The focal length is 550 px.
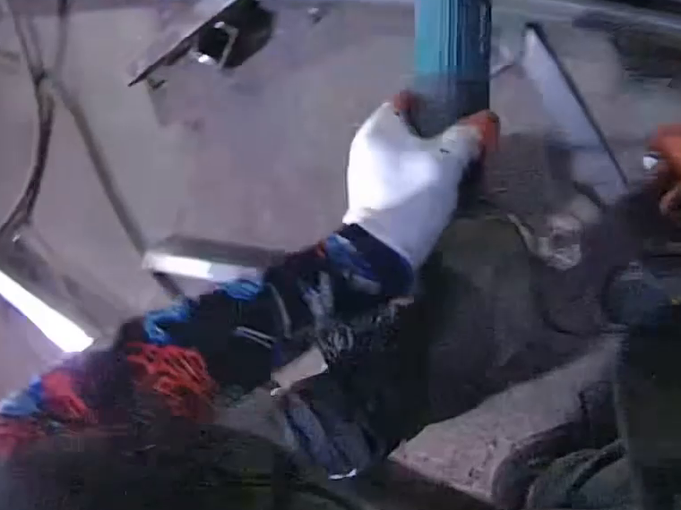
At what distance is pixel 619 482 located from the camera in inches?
19.05

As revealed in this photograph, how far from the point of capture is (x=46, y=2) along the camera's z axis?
748 millimetres

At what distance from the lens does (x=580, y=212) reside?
0.53m

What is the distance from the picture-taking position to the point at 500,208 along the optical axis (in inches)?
21.53

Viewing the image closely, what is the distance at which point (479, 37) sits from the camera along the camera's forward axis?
1.299ft

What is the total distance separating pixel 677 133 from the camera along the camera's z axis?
35.3 cm

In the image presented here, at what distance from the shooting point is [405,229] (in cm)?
35.6

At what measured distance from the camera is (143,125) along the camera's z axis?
2.386 feet

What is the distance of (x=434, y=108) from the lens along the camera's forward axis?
1.271 ft
